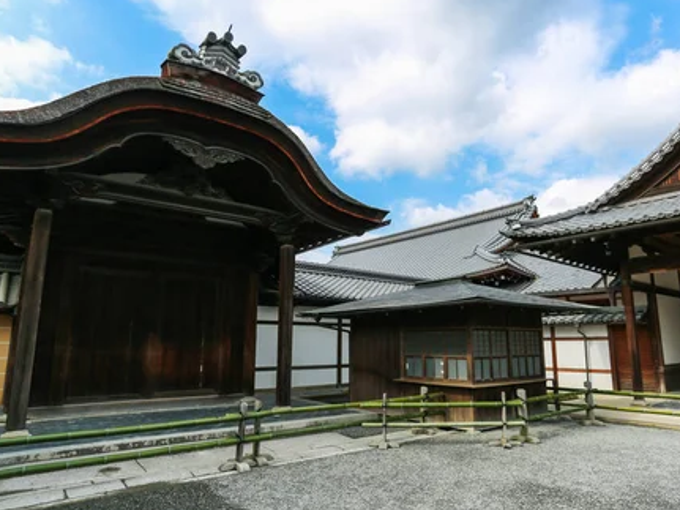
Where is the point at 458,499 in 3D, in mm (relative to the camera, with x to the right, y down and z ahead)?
(1342, 2760, 4751)

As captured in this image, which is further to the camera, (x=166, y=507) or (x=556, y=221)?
(x=556, y=221)

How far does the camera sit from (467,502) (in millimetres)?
4653

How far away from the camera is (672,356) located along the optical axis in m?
11.2

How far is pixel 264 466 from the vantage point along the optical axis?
6.12m

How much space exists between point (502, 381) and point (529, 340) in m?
1.56

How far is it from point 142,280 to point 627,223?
10729 millimetres

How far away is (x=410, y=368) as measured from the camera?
379 inches

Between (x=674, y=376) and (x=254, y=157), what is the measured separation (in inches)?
476

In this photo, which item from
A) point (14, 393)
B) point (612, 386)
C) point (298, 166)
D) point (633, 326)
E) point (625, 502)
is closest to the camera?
point (625, 502)

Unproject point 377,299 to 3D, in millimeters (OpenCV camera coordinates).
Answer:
(997, 1144, 10990)

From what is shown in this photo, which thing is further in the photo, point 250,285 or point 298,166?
point 250,285

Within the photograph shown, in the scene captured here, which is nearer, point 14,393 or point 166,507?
point 166,507

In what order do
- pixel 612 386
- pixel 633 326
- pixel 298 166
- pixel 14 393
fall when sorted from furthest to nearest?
pixel 612 386
pixel 633 326
pixel 298 166
pixel 14 393

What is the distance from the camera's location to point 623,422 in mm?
9035

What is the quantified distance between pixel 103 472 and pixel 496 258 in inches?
775

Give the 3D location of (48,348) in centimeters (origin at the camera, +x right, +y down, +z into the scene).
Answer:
(-555, 178, 848)

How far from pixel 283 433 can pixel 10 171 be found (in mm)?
5489

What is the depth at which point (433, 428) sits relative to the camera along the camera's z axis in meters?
8.53

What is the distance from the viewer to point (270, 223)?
8.85 m

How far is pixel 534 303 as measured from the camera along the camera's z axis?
29.6ft

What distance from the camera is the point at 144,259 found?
31.4 feet

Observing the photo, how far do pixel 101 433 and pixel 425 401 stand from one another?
228 inches
